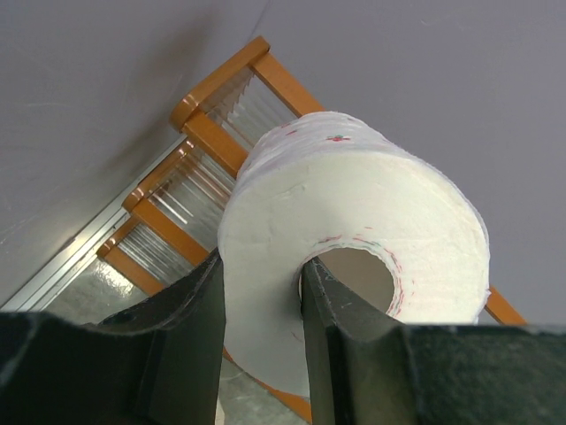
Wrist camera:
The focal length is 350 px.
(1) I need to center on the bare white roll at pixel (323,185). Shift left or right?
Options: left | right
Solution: right
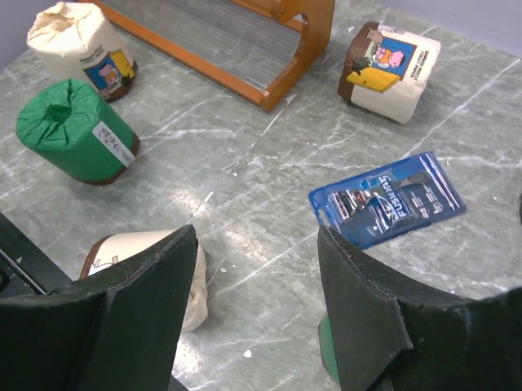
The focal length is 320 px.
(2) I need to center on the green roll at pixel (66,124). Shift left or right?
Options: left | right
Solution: left
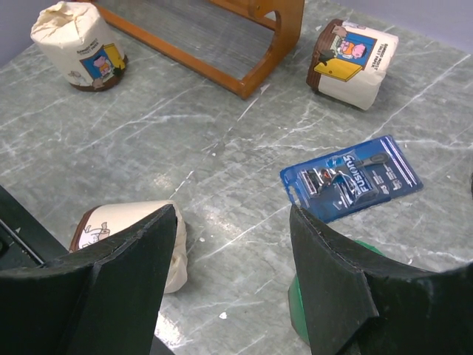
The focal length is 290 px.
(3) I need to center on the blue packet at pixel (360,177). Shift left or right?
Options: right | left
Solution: right
